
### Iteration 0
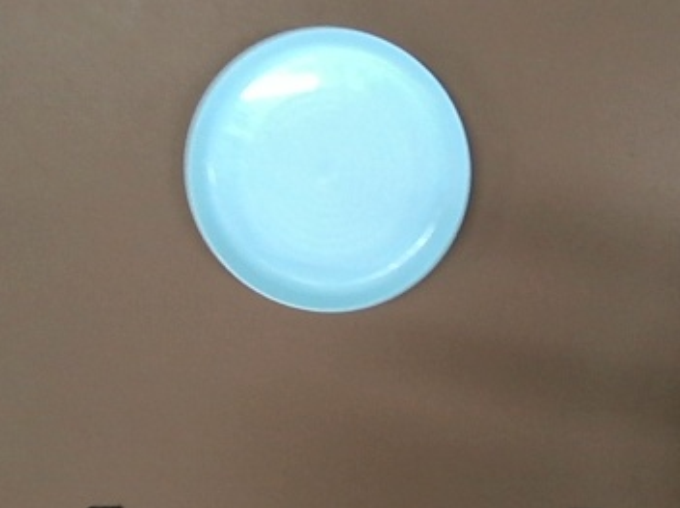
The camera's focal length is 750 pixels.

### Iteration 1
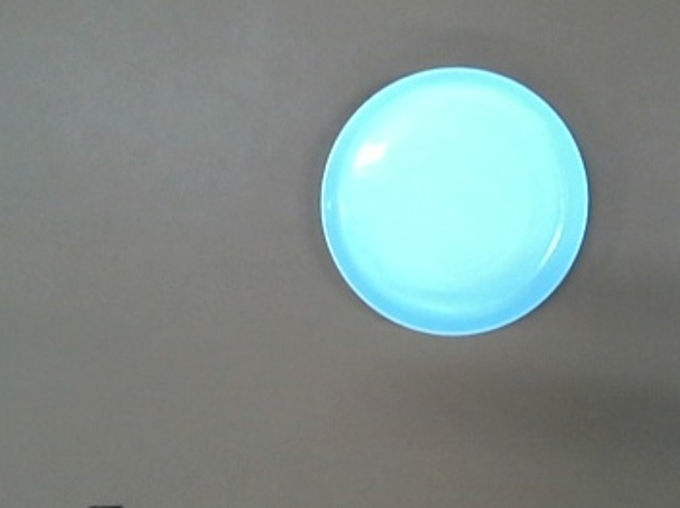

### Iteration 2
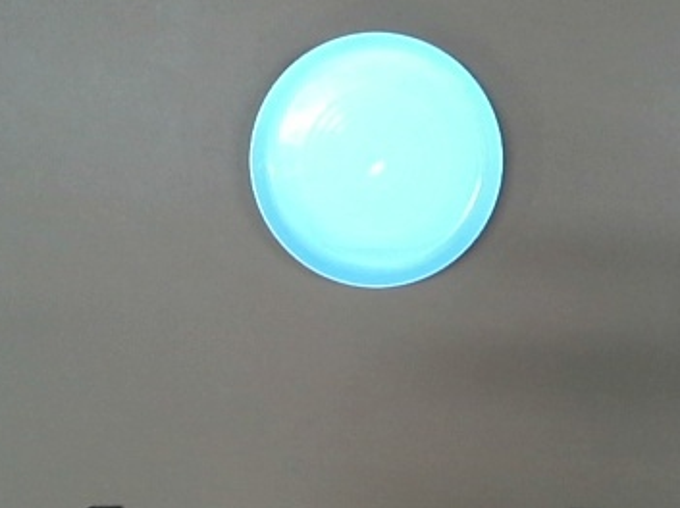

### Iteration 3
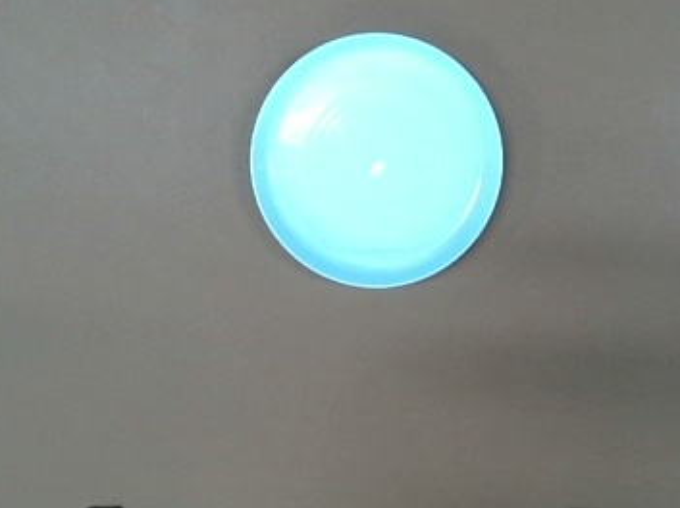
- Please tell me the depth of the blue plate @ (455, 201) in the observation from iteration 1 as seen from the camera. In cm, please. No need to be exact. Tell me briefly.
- Approximately 53 cm.
